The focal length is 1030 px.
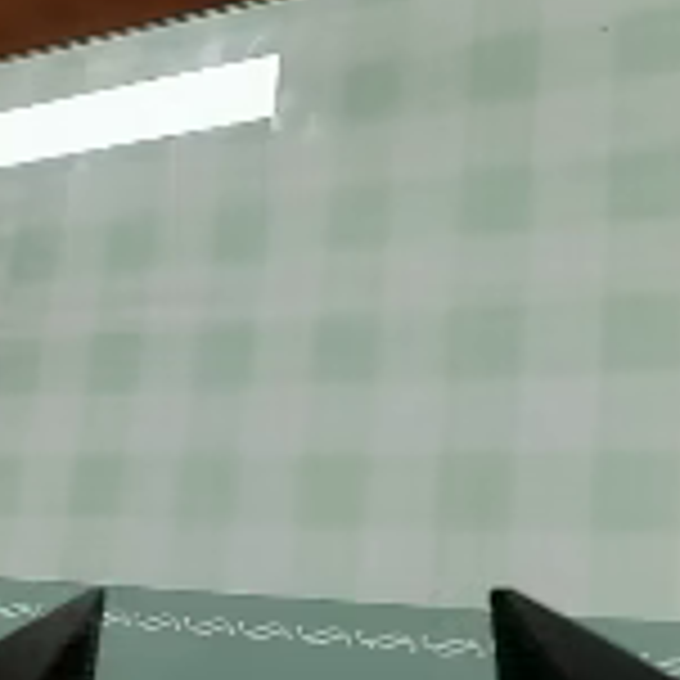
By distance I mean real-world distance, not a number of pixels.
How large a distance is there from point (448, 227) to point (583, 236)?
0.242 ft

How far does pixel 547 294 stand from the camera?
0.535 meters

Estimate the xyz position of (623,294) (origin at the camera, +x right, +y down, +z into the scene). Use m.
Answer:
(0.139, -0.022, 0.519)

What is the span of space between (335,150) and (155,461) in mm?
212

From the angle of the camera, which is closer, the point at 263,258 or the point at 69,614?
the point at 69,614

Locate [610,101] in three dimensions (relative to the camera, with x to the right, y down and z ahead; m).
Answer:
(0.140, -0.124, 0.557)

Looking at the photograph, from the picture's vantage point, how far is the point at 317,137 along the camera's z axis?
0.628 meters

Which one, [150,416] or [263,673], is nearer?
[263,673]

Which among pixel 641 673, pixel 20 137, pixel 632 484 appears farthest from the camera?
pixel 20 137

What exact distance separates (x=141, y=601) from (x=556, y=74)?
0.369 metres

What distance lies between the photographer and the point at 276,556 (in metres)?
0.547

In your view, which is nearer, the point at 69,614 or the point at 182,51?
the point at 69,614

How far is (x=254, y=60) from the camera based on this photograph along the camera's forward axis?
66.8cm

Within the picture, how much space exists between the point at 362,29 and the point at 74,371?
0.275m

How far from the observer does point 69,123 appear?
719 mm

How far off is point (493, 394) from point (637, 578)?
0.379 ft

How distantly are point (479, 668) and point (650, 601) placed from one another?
0.085m

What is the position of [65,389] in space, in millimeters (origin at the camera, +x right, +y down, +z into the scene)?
(-174, 31, 645)

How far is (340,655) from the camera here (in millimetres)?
514

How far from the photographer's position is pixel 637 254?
0.523m

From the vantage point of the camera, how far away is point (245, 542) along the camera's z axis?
558 mm

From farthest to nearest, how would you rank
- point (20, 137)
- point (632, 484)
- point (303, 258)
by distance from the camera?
point (20, 137)
point (303, 258)
point (632, 484)

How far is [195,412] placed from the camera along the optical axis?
59.9 cm
